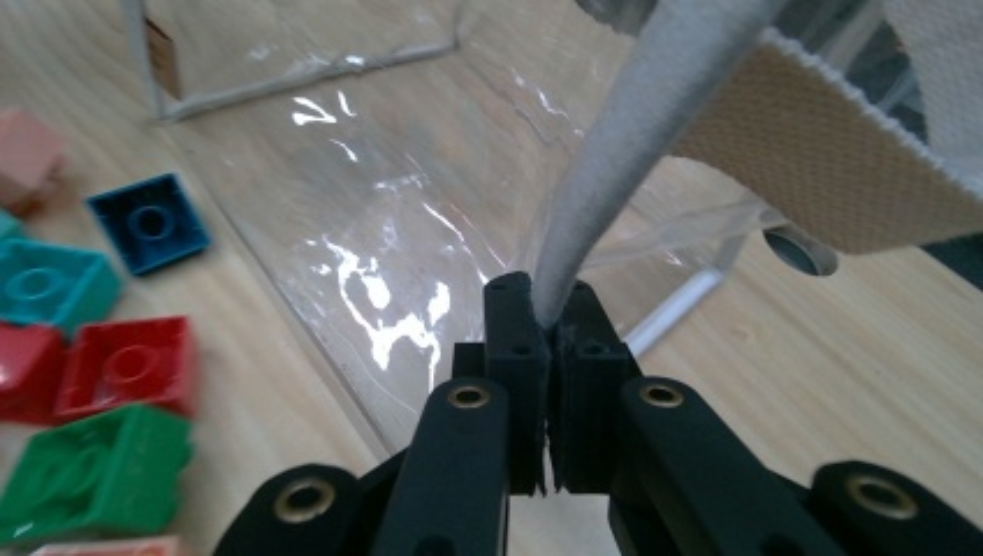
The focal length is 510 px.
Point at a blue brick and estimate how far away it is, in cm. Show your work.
Pixel: (144, 214)
Edges: (130, 186), (169, 262)
Apparent size = sqrt((169 - 130)**2 + (262 - 186)**2) = 85 px
Physical size ~ 3.4 cm
Distance from the camera = focal length * physical size / apparent size = 510 * 3.4 / 85 = 20.4 cm
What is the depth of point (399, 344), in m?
0.212
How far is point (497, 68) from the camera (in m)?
0.359
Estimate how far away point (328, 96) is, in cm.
29.9
